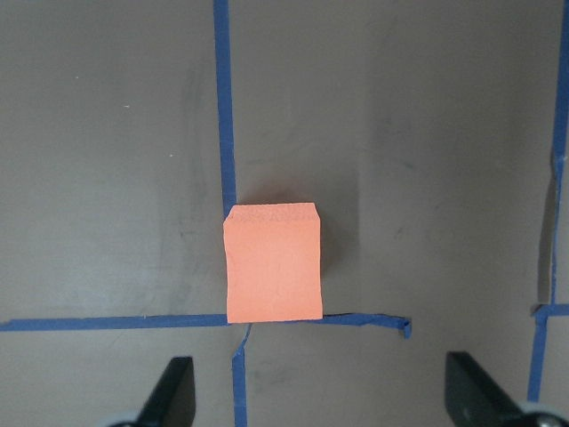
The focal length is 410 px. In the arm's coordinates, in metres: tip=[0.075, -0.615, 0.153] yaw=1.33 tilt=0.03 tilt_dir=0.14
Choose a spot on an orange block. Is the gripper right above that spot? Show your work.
Orange block: at (271, 240)
Where the gripper would land: (304, 287)
Error right in the image ~ -0.019 m
Error up in the image ~ 0.029 m
Image right, in the arm's axes = (cos(yaw), sin(yaw)) = (cos(1.33), sin(1.33)) = (0.238, 0.971)
Image up, in the arm's axes = (-sin(yaw), cos(yaw)) = (-0.971, 0.238)
Move = error right * image right + error up * image up = -0.019 * (0.238, 0.971) + 0.029 * (-0.971, 0.238) = (-0.033, -0.012) m
Target = tip + move = (0.075, -0.615) + (-0.033, -0.012) = (0.042, -0.627) m
Distance to move = sqrt((-0.033)**2 + (-0.012)**2) = 0.035 m
Lined up (within 0.02 m)? 0.035 >= 0.02, so no
